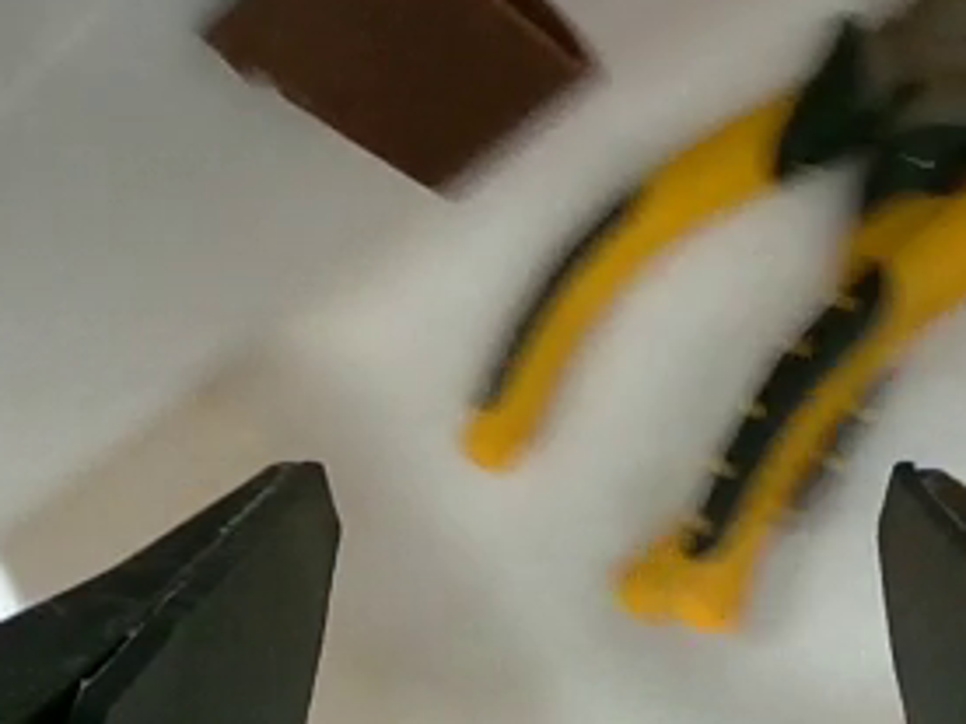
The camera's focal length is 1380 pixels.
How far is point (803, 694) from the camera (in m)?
0.23
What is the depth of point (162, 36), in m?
0.11
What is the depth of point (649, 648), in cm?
24.4
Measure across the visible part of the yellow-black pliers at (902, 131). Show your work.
Actual size ≈ 3.0 cm
Edges: (833, 47), (951, 190)
Size in the image = √((951 − 833)² + (190 − 47)²) = 185 px
